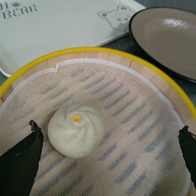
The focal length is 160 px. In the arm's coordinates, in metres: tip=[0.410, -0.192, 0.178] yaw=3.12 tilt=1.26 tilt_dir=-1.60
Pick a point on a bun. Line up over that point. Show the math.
Bun: pixel (75, 130)
Going straight down, the gripper lands at: (99, 175)
Offset right in the image: about -0.025 m
Offset up in the image: about 0.027 m
Image right, in the arm's axes = (cos(yaw), sin(yaw)) = (cos(3.12), sin(3.12)) = (-1.000, 0.022)
Image up, in the arm's axes = (-sin(yaw), cos(yaw)) = (-0.022, -1.000)
Move = offset right * image right + offset up * image up = -0.025 * (-1.000, 0.022) + 0.027 * (-0.022, -1.000) = (0.024, -0.028) m
New position = tip + move = (0.410, -0.192) + (0.024, -0.028) = (0.434, -0.220) m
Distance to move = sqrt(0.024^2 + (-0.028)^2) = 0.037 m
Already lined up (within 0.02 m)? 0.037 >= 0.02, so no
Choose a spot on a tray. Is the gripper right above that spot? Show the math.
Tray: pixel (46, 30)
Going straight down, the gripper lands at: (99, 175)
Offset right in the image: about -0.107 m
Offset up in the image: about 0.277 m
Image right, in the arm's axes = (cos(yaw), sin(yaw)) = (cos(3.12), sin(3.12)) = (-1.000, 0.022)
Image up, in the arm's axes = (-sin(yaw), cos(yaw)) = (-0.022, -1.000)
Move = offset right * image right + offset up * image up = -0.107 * (-1.000, 0.022) + 0.277 * (-0.022, -1.000) = (0.101, -0.279) m
New position = tip + move = (0.410, -0.192) + (0.101, -0.279) = (0.511, -0.471) m
Distance to move = sqrt(0.101^2 + (-0.279)^2) = 0.297 m
Lined up (within 0.02 m)? 0.297 >= 0.02, so no
